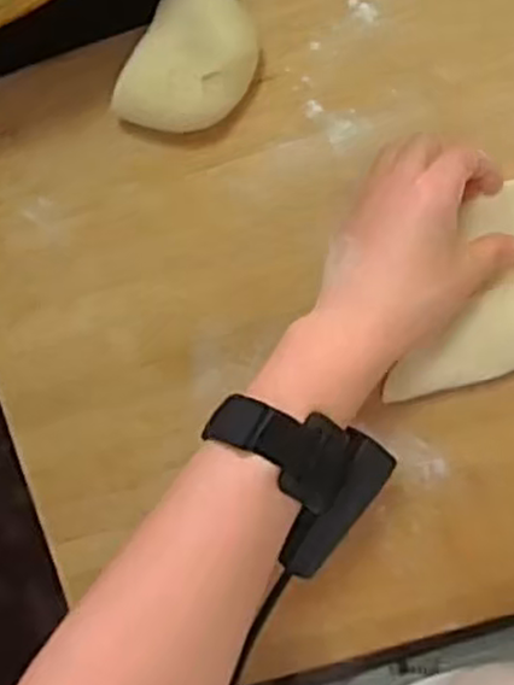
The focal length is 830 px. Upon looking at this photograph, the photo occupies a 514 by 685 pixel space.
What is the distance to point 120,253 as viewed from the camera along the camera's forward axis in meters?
0.530

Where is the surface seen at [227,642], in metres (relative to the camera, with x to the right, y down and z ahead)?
(-0.010, 0.117, 0.367)

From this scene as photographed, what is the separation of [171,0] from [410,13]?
13.9 cm

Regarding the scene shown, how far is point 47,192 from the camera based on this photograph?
527 millimetres

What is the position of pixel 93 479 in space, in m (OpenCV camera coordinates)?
(-0.098, 0.079, 0.556)

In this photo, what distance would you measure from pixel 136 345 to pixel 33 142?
0.141 m

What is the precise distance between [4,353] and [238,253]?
165mm

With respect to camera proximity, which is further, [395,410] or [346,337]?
[395,410]

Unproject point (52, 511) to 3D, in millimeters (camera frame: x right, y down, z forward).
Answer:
(-124, 100, 568)

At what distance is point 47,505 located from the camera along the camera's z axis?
1.866 ft

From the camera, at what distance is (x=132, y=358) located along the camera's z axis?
1.775 feet

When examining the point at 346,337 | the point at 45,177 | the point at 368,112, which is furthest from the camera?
the point at 45,177

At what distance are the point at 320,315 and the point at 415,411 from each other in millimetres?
145

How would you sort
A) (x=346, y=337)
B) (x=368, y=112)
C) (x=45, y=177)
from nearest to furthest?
(x=346, y=337) → (x=368, y=112) → (x=45, y=177)

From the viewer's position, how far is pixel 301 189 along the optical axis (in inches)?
19.14

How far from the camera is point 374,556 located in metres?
0.555

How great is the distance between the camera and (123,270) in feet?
1.743

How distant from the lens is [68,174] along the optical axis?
52.3cm

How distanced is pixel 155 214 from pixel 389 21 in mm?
185

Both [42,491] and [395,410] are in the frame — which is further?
[42,491]

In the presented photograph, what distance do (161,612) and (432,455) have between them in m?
0.230

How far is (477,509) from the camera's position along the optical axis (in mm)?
515

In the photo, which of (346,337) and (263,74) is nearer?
(346,337)
